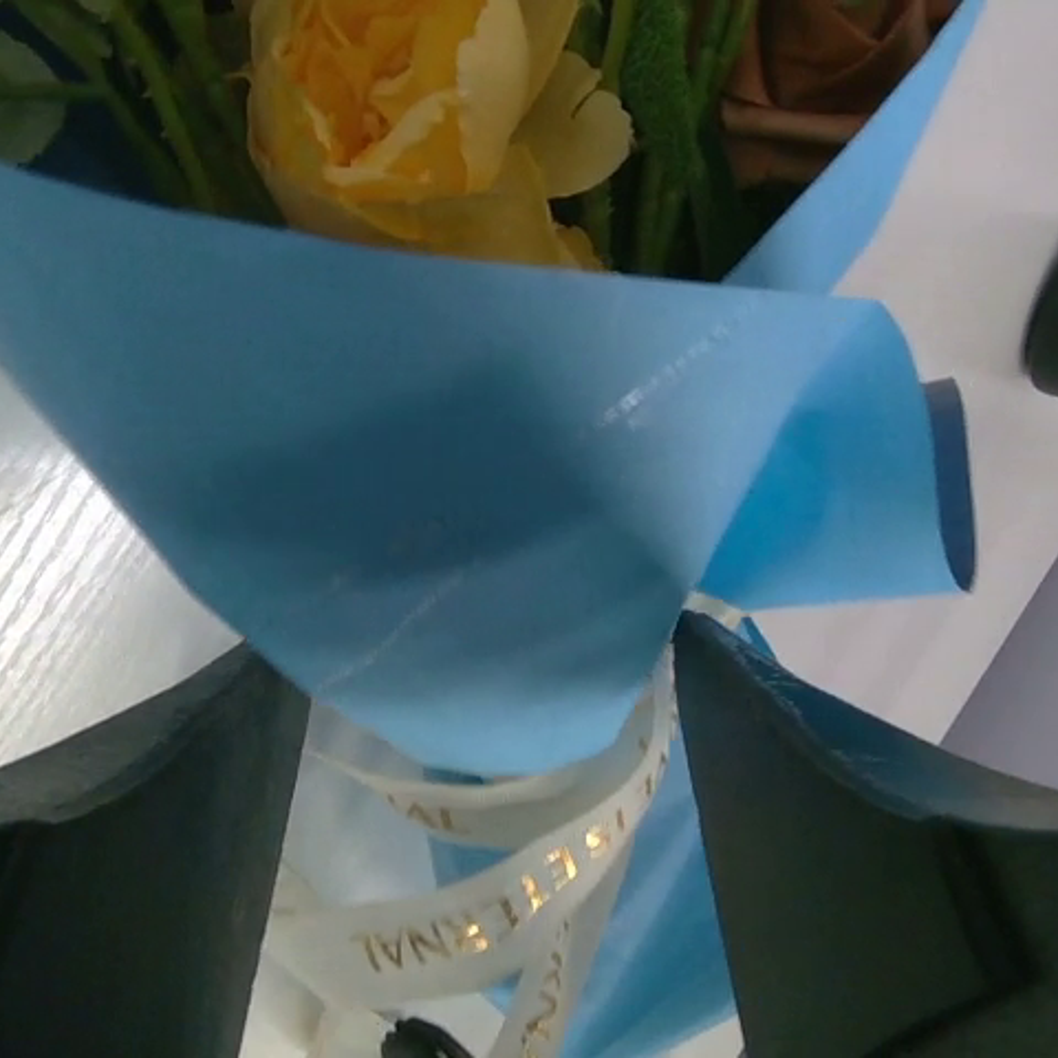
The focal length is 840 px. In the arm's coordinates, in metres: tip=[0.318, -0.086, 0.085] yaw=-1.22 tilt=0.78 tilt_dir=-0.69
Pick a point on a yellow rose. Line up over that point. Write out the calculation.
Yellow rose: pixel (413, 122)
Where the gripper would land: (500, 628)
Gap right in the image ~ -0.018 m
Gap up in the image ~ 0.082 m
Image right, in the arm's axes = (cos(yaw), sin(yaw)) = (cos(-1.22), sin(-1.22)) = (0.344, -0.939)
Image up, in the arm's axes = (-sin(yaw), cos(yaw)) = (0.939, 0.344)
Move = gap right * image right + gap up * image up = -0.018 * (0.344, -0.939) + 0.082 * (0.939, 0.344) = (0.071, 0.045) m
Goal = tip + move = (0.318, -0.086) + (0.071, 0.045) = (0.389, -0.041) m
Distance to move = sqrt(0.071**2 + 0.045**2) = 0.084 m
Lined up already (within 0.02 m)? 0.084 >= 0.02, so no
